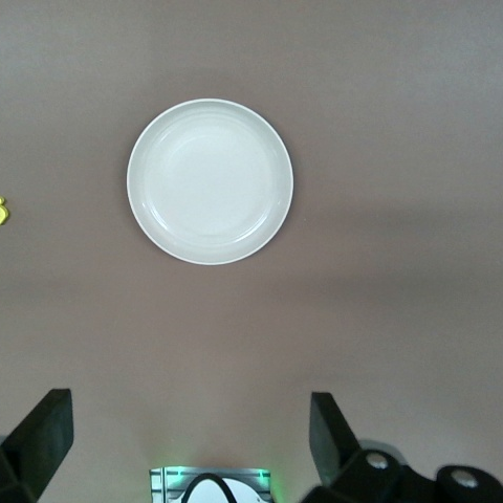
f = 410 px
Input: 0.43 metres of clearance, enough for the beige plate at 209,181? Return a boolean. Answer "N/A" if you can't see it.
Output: true
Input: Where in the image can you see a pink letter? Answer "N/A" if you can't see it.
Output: N/A
